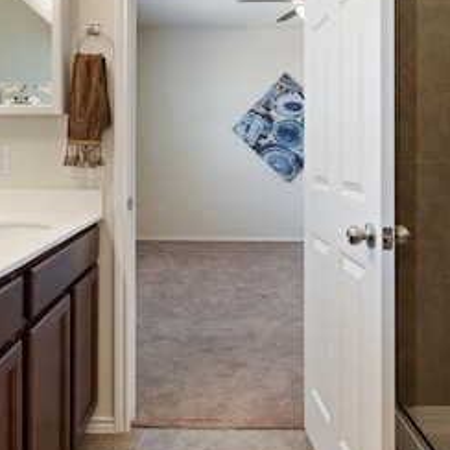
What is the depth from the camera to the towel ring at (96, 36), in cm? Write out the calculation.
Edge pixels: (72, 42), (114, 42)
Actual span parallel to the image plane: about 17.4 cm
Span in pixels = 114 - 72 = 42 px
Focal length: about 500 px
Depth = focal length * actual span / span in pixels = 500 * 17.4 / 42 = 207.1 cm
